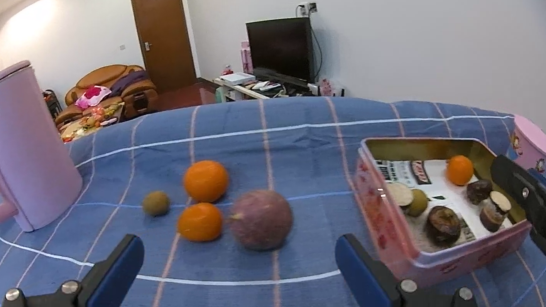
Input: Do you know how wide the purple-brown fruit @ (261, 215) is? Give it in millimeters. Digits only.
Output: 48
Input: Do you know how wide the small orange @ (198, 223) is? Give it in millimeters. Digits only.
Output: 39
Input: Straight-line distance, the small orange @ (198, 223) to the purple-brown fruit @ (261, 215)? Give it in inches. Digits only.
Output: 2.2
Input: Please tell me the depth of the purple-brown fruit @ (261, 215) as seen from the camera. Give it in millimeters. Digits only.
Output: 167
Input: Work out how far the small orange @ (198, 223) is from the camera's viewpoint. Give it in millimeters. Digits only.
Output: 192
